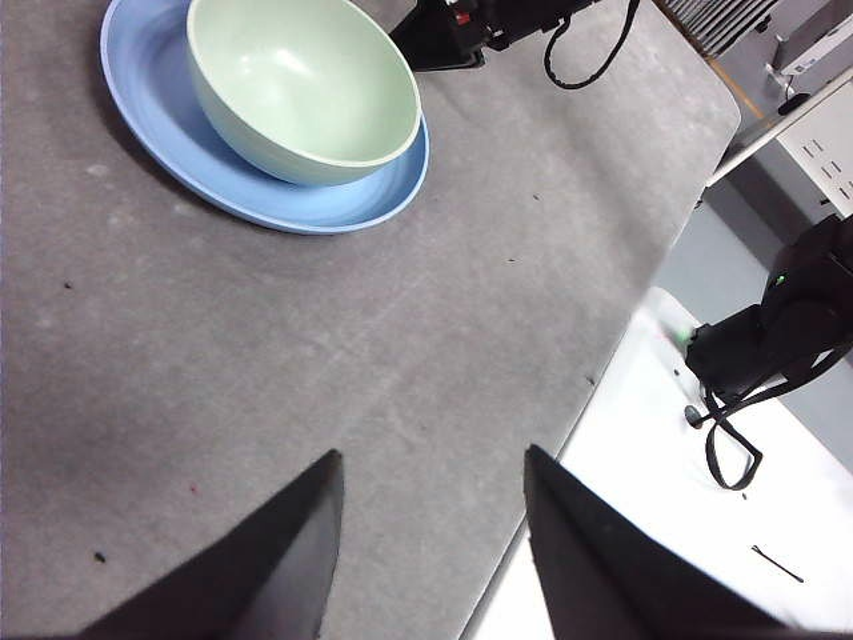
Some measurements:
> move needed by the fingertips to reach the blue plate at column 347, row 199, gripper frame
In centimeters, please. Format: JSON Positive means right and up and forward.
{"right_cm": -5.8, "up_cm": 0.8, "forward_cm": 28.7}
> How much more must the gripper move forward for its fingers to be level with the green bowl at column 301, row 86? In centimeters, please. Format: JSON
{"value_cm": 33.9}
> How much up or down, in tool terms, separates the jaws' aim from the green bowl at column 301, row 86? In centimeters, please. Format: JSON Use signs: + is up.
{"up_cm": 7.6}
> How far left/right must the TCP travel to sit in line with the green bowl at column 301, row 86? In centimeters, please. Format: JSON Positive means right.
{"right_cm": -9.3}
